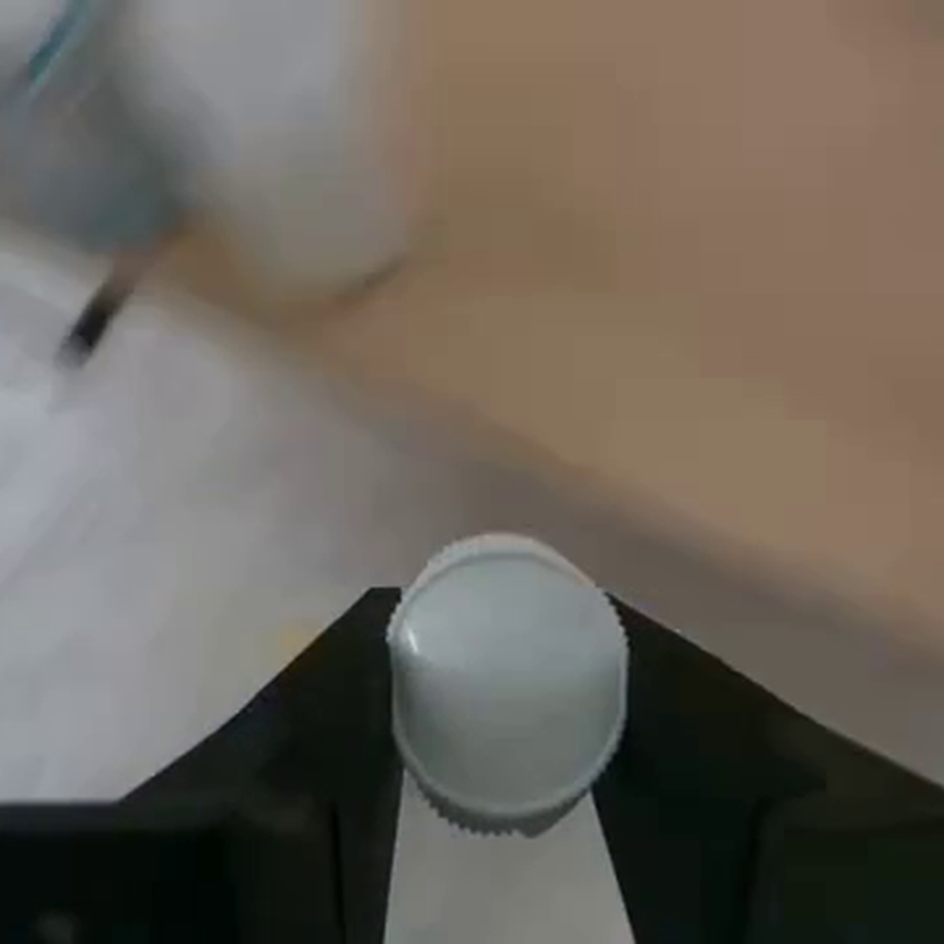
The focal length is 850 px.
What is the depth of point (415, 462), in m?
0.323
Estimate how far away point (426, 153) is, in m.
0.191
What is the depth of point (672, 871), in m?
0.074
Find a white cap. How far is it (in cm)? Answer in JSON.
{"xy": [507, 646], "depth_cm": 8.7}
